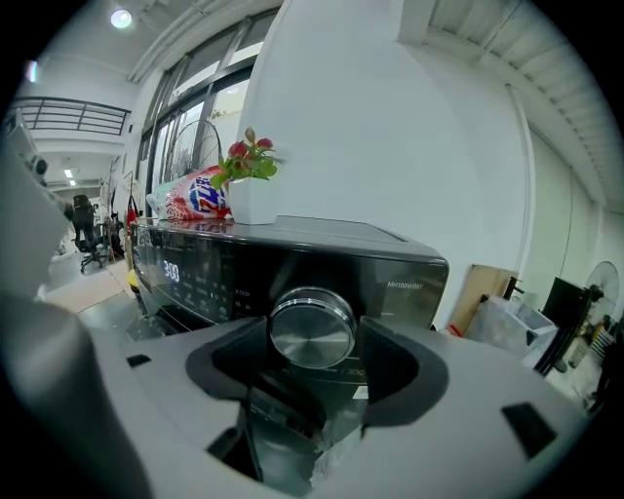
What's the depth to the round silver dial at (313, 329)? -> About 9.2 centimeters
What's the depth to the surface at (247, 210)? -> About 20.0 centimeters
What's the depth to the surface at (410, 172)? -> About 68.7 centimeters
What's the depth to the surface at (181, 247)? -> About 13.0 centimeters
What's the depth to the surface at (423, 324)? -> About 9.8 centimeters
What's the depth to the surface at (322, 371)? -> About 11.7 centimeters
